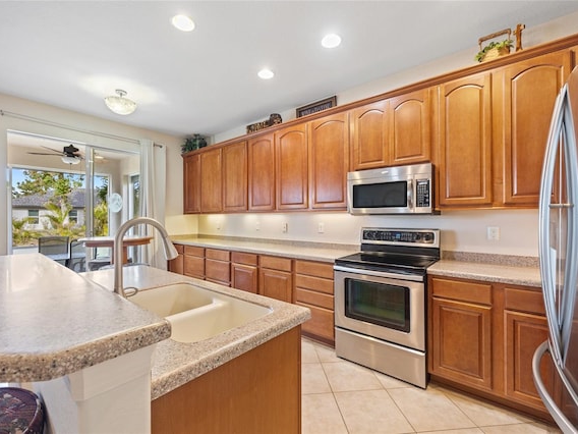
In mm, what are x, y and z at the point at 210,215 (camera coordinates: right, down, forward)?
(-1387, -27, 4844)

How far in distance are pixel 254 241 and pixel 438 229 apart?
8.05ft

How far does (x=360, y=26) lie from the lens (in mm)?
2080

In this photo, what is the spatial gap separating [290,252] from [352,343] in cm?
108

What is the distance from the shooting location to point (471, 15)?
6.51 feet

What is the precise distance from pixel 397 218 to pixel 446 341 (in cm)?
117

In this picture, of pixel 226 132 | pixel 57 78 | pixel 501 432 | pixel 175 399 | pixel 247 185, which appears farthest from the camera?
pixel 226 132

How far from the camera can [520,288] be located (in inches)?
67.8

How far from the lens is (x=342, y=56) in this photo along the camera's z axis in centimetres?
245

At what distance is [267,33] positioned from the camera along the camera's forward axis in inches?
84.1

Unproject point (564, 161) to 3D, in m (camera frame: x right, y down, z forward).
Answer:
(1.15, -0.23, 1.15)

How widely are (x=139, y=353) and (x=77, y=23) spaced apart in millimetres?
2578

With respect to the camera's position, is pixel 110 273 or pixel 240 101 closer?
pixel 110 273

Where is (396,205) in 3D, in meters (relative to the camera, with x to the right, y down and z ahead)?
(0.96, -0.10, 2.45)

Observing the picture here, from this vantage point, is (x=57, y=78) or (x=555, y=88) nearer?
(x=555, y=88)

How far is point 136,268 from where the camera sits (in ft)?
6.56

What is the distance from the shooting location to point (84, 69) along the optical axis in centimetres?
259

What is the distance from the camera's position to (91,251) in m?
3.85

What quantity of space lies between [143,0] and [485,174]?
2.67 m

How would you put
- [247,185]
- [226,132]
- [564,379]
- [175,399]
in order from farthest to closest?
[226,132], [247,185], [564,379], [175,399]

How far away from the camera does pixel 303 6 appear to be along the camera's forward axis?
6.15 ft

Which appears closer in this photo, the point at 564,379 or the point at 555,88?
the point at 564,379

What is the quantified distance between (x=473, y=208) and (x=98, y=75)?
360 cm
